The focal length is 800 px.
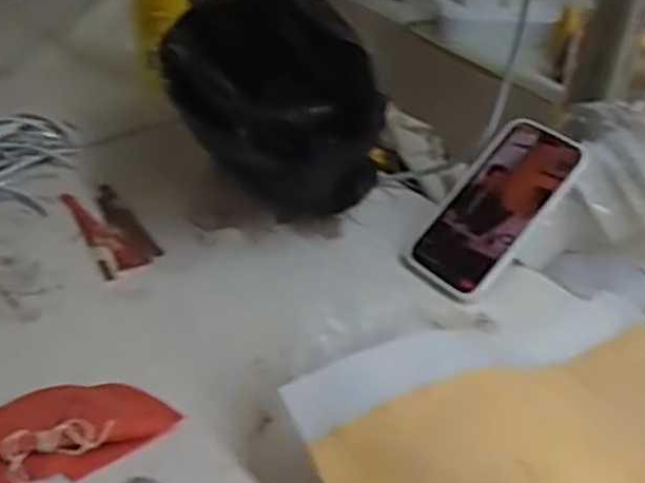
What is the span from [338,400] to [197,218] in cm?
28.3

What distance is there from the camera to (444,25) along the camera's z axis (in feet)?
3.13

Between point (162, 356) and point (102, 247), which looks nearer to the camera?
point (162, 356)

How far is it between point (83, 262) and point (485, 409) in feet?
1.24

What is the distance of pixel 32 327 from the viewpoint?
0.63 m

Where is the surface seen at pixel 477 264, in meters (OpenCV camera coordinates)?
(0.132, 0.019, 0.693)

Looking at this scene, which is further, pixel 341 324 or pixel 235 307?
pixel 235 307

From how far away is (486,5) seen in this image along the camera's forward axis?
0.97m

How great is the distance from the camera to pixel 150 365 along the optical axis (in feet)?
2.00

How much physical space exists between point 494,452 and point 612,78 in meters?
0.39

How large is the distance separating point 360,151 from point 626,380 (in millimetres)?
283

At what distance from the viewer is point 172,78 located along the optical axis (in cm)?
77.7

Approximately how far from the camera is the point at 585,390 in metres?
0.58

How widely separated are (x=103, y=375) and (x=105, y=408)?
6.0 cm

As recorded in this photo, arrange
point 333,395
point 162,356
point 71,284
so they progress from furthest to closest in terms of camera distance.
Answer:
point 71,284
point 162,356
point 333,395

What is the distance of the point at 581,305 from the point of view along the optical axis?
712 millimetres

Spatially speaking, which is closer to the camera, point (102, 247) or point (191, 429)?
point (191, 429)

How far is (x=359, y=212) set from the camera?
785 millimetres

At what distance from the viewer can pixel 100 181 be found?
2.661 feet

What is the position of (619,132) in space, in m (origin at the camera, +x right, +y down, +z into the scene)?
(0.256, -0.094, 0.708)

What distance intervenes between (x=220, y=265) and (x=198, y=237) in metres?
0.04

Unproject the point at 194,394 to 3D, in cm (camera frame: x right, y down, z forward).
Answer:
(-9.3, 11.2, 58.1)

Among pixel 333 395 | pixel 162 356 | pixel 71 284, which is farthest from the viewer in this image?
pixel 71 284
